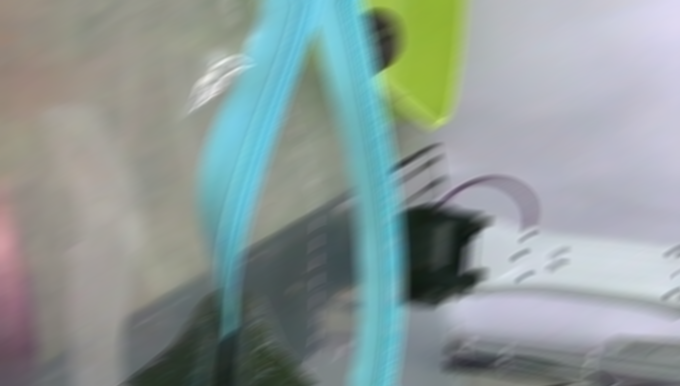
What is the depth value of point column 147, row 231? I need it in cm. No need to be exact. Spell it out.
forty-three centimetres
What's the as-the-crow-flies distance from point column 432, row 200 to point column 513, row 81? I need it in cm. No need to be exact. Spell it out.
eighteen centimetres
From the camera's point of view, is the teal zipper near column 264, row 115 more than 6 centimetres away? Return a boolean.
true
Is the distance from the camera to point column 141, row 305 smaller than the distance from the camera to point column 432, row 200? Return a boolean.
true
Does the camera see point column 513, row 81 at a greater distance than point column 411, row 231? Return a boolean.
true
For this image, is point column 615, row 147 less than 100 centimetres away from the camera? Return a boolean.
true
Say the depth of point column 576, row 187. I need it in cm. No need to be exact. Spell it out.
seventy-nine centimetres
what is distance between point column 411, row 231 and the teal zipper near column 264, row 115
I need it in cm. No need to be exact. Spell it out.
forty-four centimetres
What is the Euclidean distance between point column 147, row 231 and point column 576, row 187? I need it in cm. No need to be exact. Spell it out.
fifty-six centimetres
